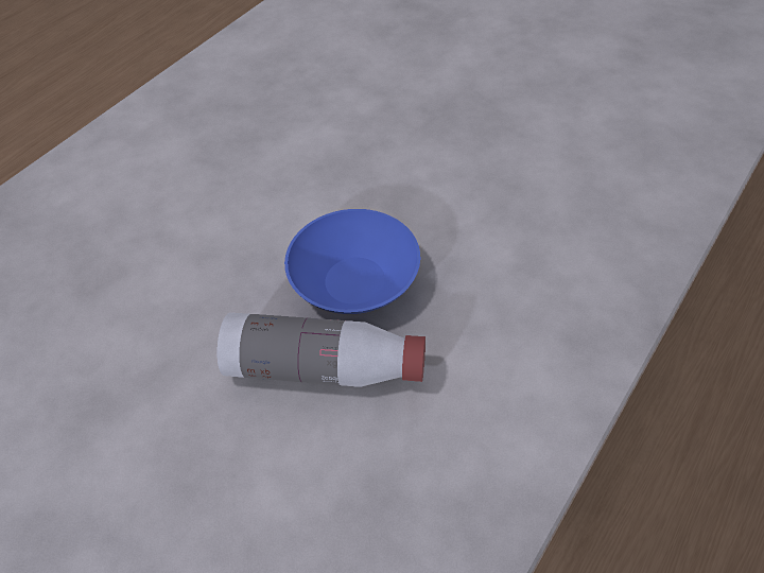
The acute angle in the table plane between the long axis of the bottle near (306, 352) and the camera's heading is 80 deg.
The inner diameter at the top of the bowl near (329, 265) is 3.8 inches.
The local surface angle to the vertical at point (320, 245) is 46 deg.
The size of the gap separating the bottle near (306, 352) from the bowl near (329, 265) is 0.3 inches.
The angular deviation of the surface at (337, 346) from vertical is 68 deg.
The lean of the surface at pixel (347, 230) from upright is 44 deg.
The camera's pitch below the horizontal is 52 deg.
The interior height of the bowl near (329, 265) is 1.0 inches.
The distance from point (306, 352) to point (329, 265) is 4.3 inches.
